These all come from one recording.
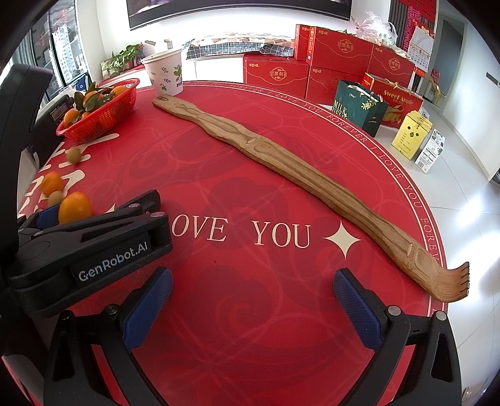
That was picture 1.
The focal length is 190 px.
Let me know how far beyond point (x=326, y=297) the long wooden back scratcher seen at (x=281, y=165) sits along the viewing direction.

49 millimeters

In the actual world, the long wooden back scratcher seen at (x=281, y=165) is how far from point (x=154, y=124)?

188 millimeters

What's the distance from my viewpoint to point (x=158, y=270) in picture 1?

98 millimeters

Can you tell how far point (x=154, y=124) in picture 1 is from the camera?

217 millimeters

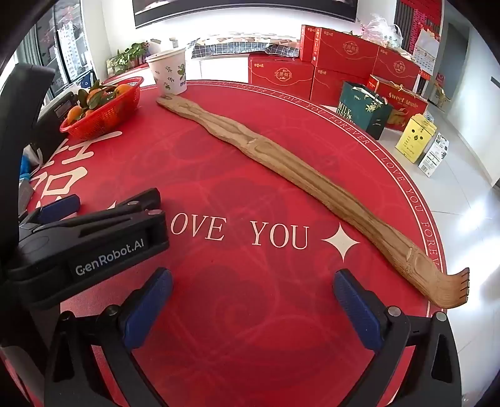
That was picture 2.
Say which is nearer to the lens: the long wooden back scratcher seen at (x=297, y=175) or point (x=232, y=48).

The long wooden back scratcher seen at (x=297, y=175)

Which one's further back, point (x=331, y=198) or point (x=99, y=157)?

Point (x=99, y=157)

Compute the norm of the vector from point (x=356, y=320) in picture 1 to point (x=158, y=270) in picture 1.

110 millimeters

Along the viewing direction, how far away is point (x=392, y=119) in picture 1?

968 millimeters

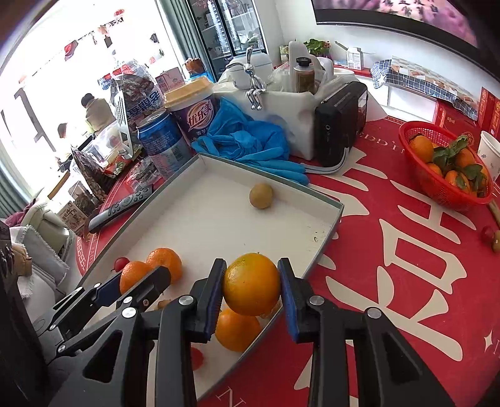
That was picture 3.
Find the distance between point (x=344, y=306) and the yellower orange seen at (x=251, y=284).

97 millimeters

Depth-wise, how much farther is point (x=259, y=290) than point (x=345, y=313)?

21 millimeters

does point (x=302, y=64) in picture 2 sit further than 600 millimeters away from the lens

Yep

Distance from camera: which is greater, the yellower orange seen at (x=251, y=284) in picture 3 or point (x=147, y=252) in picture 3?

Point (x=147, y=252) in picture 3

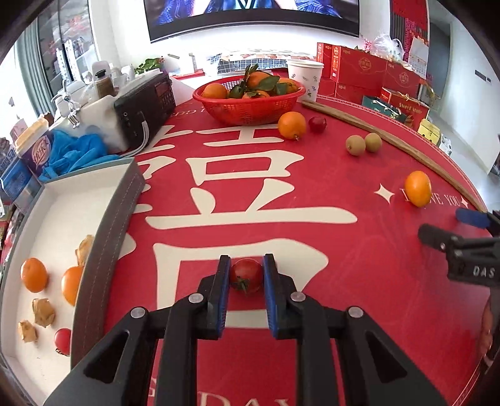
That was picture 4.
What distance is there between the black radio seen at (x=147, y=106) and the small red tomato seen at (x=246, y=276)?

270 millimeters

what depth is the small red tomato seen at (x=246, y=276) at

104 millimeters

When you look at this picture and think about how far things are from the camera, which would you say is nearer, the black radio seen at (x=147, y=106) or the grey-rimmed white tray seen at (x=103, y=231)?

The grey-rimmed white tray

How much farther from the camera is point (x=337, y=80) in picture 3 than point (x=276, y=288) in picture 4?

128 millimeters

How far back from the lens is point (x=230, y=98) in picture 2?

249 millimeters

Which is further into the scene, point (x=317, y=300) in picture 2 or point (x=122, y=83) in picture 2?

Point (x=122, y=83) in picture 2

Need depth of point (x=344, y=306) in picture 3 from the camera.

135 millimeters

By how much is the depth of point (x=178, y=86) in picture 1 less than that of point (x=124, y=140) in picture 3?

92 millimeters

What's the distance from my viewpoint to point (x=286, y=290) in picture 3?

88 millimeters

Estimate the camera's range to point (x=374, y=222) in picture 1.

123 millimeters

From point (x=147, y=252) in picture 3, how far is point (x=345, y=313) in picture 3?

225 millimeters

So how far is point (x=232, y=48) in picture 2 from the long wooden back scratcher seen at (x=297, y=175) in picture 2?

1409 millimeters

